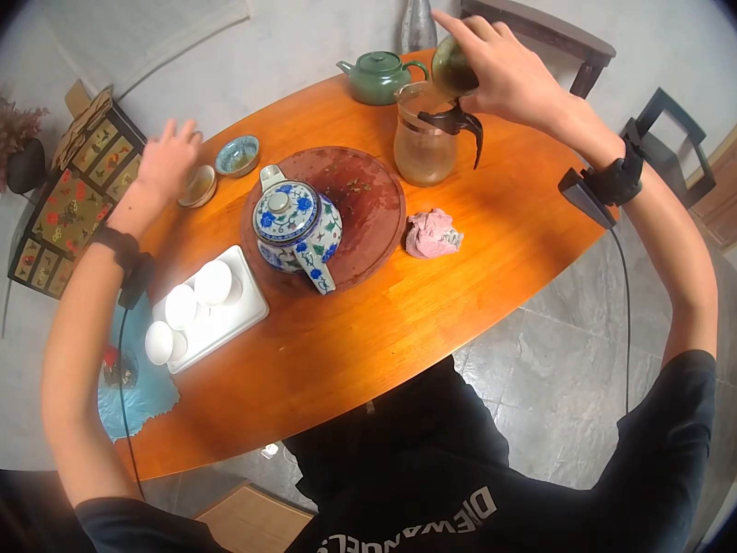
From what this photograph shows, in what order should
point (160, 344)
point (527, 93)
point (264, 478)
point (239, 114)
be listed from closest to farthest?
point (527, 93) < point (160, 344) < point (264, 478) < point (239, 114)

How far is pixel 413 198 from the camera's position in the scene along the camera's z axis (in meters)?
0.41

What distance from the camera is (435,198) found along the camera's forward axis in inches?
16.01

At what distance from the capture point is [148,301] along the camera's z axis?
40.1 centimetres

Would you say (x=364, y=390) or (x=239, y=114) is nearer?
(x=364, y=390)

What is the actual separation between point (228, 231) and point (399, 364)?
0.34 m

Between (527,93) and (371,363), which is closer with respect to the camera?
(527,93)

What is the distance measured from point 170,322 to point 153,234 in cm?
23.6

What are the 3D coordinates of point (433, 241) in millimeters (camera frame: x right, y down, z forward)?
(81, -43, 346)

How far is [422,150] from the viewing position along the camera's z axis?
336 millimetres

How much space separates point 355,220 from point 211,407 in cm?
35.0

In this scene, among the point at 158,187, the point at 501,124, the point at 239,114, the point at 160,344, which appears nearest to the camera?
the point at 158,187

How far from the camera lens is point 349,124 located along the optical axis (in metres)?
0.47

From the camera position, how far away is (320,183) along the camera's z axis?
0.41m

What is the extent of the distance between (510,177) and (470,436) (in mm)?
428

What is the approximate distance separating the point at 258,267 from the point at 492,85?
360mm

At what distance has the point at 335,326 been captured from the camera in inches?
14.33

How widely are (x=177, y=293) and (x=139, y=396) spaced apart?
0.23m

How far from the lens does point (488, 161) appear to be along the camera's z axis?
16.54 inches

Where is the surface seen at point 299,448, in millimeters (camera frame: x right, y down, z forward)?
(-142, 356, 495)

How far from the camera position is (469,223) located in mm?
389

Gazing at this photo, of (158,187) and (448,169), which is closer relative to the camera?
(158,187)

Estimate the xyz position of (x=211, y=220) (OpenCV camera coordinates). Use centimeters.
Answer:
(-27.4, -9.6, 43.3)
